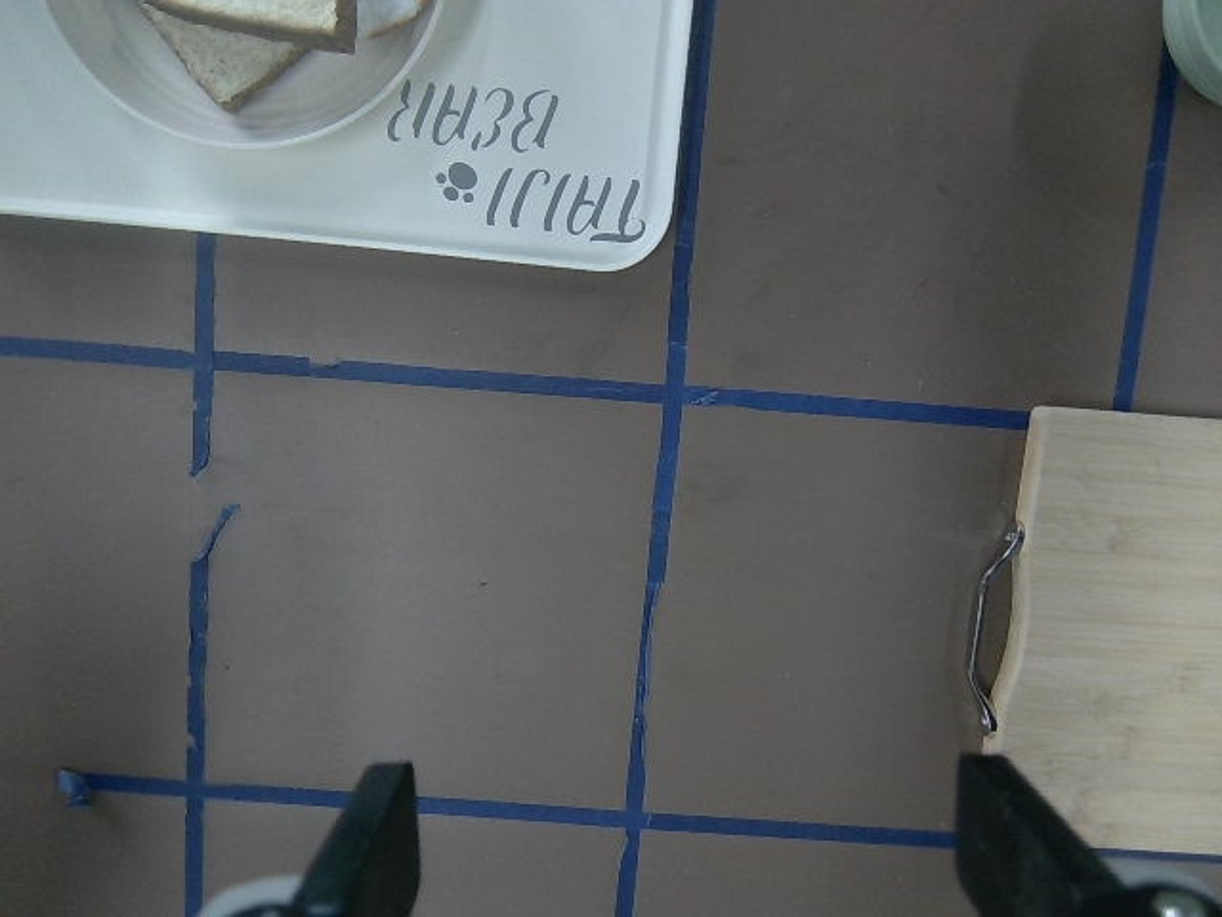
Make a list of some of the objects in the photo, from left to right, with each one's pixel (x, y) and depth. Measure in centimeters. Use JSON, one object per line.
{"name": "bread slice", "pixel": [231, 67], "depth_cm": 42.2}
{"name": "white plastic tray", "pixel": [545, 132], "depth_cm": 44.7}
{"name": "wooden cutting board", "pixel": [1108, 690], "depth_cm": 47.3}

